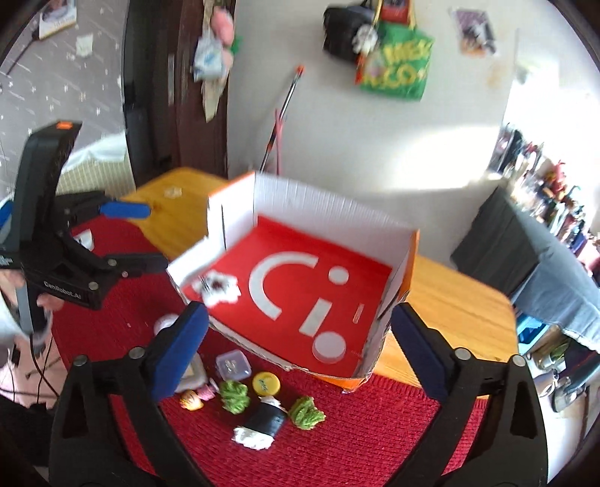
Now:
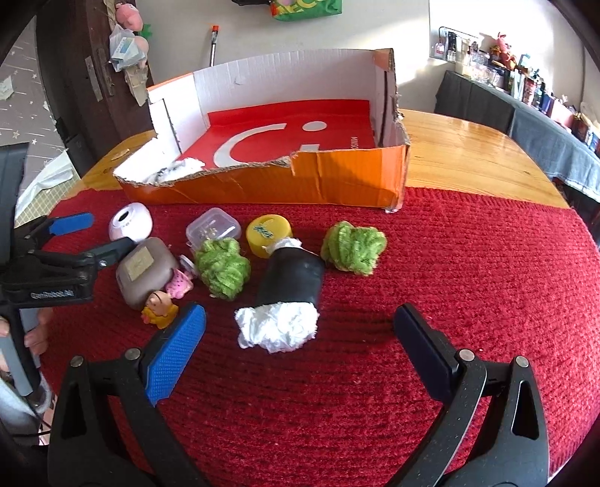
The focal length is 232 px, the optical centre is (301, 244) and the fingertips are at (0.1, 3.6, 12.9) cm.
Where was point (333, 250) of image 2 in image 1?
[293, 416]
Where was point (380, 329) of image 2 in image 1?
[300, 454]
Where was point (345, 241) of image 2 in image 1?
[300, 417]
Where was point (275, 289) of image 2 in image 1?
[257, 424]
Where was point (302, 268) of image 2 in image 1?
[274, 420]
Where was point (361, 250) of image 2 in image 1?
[306, 422]
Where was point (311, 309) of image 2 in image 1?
[270, 438]
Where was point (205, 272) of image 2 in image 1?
[224, 400]
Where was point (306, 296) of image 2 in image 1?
[270, 432]
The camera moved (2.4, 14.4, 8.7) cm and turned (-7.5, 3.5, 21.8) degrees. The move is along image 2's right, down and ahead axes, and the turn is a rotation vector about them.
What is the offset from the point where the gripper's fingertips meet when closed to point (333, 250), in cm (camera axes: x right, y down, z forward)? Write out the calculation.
In image 1: (293, 416)
Lens distortion: too large to triangulate
Depth by eye: about 13.5 cm
Right of the camera = (x - centre x) * depth / focal length = (333 - 301) * 13.5 / 232 = 1.9 cm
Down from the camera = (y - centre y) * depth / focal length = (250 - 244) * 13.5 / 232 = 0.3 cm
Offset = (right, down, depth) - fingertips = (1.9, 0.3, 13.5) - (0.1, 3.6, 12.9) = (1.8, -3.3, 0.6) cm
If I closed now, would that point be between the fingertips? no
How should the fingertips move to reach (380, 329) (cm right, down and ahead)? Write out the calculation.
In image 1: (300, 454)
Lens distortion: too large to triangulate
Depth by eye: about 11.8 cm
Right of the camera: about 4.4 cm
Down from the camera: about 4.7 cm
Offset = (right, down, depth) - fingertips = (4.4, 4.7, 11.8) - (0.1, 3.6, 12.9) = (4.3, 1.1, -1.1) cm
If I closed now, would that point be between the fingertips? maybe
